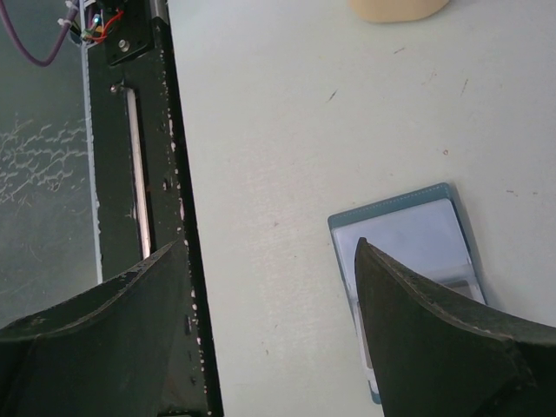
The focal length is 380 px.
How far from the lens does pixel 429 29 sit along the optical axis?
13.12 inches

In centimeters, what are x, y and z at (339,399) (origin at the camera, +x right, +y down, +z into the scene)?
(5.1, 16.1, 31.4)

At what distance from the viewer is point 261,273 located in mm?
359

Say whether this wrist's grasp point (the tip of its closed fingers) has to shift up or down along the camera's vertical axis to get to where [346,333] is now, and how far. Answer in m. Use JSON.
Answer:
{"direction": "down", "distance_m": 0.090}

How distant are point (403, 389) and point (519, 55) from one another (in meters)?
0.314

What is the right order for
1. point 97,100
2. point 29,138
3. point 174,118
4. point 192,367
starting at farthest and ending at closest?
point 29,138 > point 97,100 > point 174,118 > point 192,367

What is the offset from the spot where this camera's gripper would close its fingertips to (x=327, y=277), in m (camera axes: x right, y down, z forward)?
(0.047, 0.044, 0.184)

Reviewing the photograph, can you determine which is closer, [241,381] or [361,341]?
[361,341]

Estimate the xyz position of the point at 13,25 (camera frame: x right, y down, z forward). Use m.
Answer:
(-0.415, -0.287, 0.575)

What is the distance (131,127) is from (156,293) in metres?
0.386

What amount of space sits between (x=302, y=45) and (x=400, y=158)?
15.6 cm

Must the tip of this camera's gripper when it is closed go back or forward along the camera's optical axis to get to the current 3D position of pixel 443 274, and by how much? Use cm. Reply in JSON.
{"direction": "forward", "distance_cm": 13.8}

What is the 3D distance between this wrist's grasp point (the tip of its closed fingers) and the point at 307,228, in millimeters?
201

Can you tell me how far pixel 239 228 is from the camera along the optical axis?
37.5cm

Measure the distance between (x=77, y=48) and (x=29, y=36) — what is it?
116 millimetres

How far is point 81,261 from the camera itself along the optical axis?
444 millimetres

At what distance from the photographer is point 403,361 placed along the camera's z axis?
95 mm

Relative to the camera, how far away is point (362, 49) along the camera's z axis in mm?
354

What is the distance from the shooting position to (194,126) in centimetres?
41.7

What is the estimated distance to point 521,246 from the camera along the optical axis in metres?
0.281

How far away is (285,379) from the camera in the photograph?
0.335 m

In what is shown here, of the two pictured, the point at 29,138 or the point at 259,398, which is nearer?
the point at 259,398

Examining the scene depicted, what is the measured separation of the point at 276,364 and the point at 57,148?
397 millimetres

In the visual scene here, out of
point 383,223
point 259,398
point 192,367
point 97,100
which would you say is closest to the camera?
point 383,223

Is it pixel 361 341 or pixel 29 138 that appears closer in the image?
pixel 361 341

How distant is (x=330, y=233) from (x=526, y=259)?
15.0 cm

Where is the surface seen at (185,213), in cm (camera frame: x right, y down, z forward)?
(-10.0, 0.5, 40.3)
